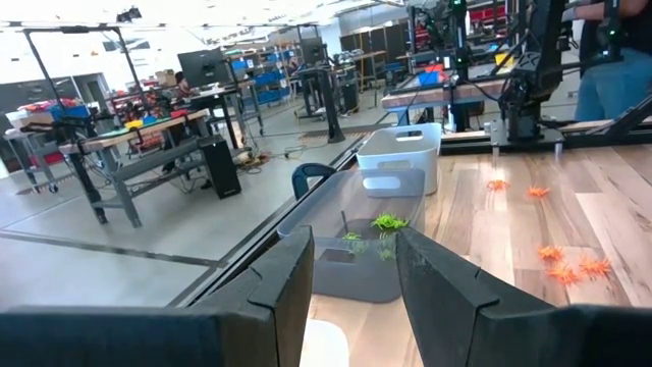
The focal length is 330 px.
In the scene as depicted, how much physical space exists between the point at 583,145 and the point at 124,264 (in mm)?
2945

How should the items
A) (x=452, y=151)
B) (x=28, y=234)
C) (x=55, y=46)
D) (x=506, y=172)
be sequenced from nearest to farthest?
(x=506, y=172)
(x=452, y=151)
(x=28, y=234)
(x=55, y=46)

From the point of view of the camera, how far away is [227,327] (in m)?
0.04

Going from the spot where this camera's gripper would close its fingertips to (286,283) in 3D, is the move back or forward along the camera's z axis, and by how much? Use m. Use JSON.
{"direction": "back", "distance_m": 0.043}

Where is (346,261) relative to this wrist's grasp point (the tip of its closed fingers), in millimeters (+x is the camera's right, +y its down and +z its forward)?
(10, 62, 247)

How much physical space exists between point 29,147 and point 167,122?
2.84 metres

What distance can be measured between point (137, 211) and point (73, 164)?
0.76 metres

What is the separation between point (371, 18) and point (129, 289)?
193.93 inches

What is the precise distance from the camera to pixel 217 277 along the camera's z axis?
42.7 centimetres

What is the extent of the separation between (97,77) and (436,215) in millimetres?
5040

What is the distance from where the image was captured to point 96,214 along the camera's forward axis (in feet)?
11.82

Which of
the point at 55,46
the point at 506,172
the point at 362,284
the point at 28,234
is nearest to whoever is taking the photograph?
the point at 362,284

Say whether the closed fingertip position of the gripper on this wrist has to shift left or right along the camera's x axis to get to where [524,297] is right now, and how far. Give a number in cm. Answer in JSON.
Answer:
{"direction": "right", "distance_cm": 2.8}

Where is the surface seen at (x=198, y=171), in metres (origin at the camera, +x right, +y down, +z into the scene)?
(-1.713, -0.191, 4.338)

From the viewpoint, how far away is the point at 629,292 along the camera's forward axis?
29.7 centimetres

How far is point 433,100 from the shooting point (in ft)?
5.69

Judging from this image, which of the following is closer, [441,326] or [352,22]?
[441,326]

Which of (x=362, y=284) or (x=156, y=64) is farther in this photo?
(x=156, y=64)

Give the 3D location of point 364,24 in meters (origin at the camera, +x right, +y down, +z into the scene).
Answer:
(0.572, -2.570, 5.238)

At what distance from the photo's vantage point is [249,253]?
1.541 ft

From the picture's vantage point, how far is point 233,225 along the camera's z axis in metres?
2.86

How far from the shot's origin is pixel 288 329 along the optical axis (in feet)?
0.22

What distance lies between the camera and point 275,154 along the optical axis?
4849 millimetres

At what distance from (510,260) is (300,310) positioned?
363 millimetres

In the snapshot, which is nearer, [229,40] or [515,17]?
[515,17]

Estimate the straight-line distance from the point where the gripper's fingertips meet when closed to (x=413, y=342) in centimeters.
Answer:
23.1

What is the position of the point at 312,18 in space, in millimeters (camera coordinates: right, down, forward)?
(-254, -2655, 5212)
